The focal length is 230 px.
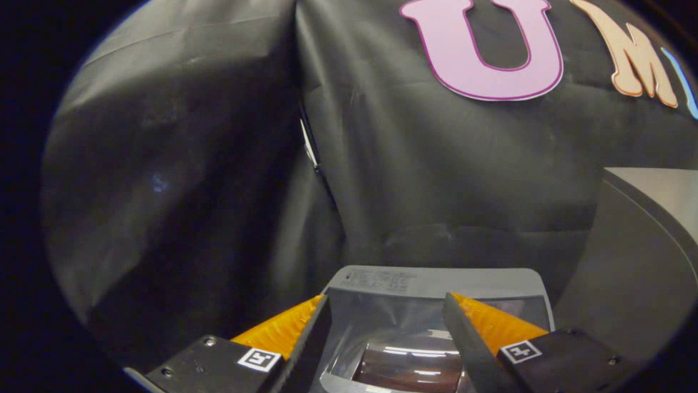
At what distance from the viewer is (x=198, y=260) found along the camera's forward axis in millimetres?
259

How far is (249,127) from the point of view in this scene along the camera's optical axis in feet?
1.020

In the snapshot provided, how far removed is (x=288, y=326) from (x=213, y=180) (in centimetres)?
25.6

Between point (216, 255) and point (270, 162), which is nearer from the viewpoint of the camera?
point (216, 255)

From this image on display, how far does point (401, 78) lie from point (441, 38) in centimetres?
7.9

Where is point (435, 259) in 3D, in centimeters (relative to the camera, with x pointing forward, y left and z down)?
(32.7, -12.9, 11.0)

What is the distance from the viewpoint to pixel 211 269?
27.5cm

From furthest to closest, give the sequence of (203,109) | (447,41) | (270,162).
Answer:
(270,162)
(203,109)
(447,41)

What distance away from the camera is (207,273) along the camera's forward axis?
0.878 feet

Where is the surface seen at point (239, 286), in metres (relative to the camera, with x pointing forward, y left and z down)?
(0.314, 0.177, 0.155)

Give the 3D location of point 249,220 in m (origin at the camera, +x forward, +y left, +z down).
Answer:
(0.336, 0.154, 0.039)

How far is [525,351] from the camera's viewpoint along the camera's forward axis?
0.164 ft

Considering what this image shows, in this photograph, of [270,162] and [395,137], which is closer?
[395,137]

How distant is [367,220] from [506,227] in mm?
200

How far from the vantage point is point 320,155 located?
338 mm

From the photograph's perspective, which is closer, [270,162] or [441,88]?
[441,88]

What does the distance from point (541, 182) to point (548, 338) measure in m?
0.241

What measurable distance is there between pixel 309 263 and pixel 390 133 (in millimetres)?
271

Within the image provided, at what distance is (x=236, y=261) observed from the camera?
1.026 ft

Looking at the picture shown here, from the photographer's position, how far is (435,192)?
0.944 feet

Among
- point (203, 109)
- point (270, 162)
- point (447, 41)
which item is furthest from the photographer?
point (270, 162)

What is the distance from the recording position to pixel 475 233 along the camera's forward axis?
0.286 m

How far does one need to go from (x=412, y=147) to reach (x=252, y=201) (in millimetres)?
246
